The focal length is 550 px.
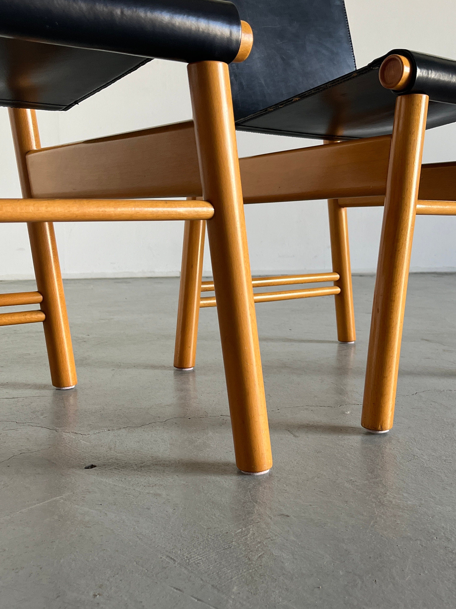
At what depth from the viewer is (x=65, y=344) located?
0.98 meters

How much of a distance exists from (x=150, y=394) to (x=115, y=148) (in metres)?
0.41

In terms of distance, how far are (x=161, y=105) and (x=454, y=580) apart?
10.2 feet

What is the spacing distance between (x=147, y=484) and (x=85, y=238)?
272 cm

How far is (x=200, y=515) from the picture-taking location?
1.70 ft

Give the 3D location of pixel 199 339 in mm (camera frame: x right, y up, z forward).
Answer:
(-72, -91, 1407)

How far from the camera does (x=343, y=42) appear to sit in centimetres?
131

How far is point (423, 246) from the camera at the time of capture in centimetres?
342

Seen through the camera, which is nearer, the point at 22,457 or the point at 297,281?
the point at 22,457

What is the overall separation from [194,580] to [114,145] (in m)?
0.55

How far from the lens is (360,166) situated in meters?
0.79

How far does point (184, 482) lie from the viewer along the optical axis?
59cm

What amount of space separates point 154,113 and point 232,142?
2.77 metres

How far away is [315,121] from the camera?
108cm

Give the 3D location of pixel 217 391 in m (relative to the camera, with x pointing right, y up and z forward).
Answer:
(-0.02, -0.15, 0.95)

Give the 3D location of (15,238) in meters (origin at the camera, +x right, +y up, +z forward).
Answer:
(-1.18, 0.37, 3.05)

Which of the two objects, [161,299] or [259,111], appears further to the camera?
[161,299]

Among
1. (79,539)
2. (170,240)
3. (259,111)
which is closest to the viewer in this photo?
(79,539)

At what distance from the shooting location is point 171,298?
2.26 m

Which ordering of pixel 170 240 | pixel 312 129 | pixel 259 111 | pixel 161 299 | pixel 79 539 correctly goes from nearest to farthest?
pixel 79 539
pixel 259 111
pixel 312 129
pixel 161 299
pixel 170 240

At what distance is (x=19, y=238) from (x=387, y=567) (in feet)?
9.76

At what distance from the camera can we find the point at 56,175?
0.86 m

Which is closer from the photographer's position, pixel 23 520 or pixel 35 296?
pixel 23 520
